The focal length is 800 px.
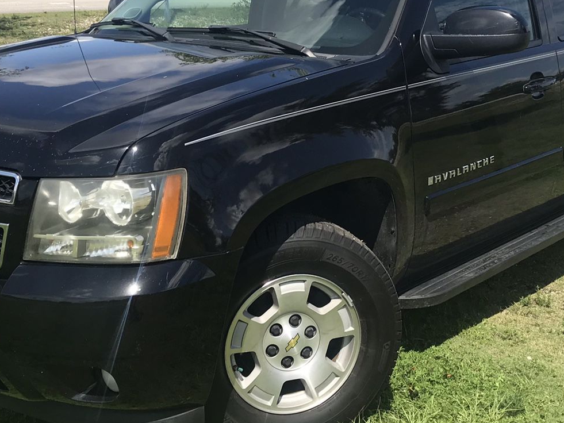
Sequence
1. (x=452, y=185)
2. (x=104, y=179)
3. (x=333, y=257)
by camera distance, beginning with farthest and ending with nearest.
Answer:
(x=452, y=185)
(x=333, y=257)
(x=104, y=179)

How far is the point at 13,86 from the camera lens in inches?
112

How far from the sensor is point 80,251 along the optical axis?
7.83 ft

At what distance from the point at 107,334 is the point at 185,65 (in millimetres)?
1096

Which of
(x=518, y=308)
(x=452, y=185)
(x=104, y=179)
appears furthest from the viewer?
(x=518, y=308)

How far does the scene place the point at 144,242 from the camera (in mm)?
2386

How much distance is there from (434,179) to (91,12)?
1690cm

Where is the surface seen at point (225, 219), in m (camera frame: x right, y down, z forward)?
(-0.17, 0.02, 2.48)

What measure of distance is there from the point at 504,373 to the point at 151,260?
1912mm

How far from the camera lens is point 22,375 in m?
2.47

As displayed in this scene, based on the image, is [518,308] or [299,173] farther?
[518,308]

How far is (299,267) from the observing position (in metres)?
2.75

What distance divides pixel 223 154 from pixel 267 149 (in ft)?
0.55

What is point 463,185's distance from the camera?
134 inches

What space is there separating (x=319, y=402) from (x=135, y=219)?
3.57 feet

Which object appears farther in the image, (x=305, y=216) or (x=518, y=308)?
(x=518, y=308)

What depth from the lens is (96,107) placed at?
8.36 feet

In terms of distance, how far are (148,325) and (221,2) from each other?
1971mm

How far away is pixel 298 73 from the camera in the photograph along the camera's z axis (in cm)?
283

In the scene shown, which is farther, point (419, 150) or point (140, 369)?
point (419, 150)

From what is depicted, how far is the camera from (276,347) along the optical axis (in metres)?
2.86

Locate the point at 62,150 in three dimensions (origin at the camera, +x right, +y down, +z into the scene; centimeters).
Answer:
(-65, -18, 237)

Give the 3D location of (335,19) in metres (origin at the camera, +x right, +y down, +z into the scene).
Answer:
(0.22, -0.80, 3.26)
